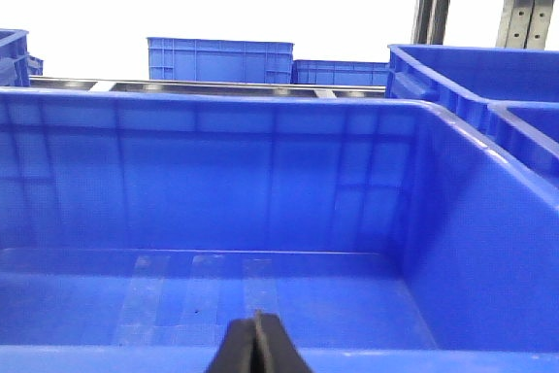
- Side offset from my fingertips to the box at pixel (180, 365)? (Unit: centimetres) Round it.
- left 2 centimetres
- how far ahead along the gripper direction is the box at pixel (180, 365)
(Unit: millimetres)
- 19 millimetres
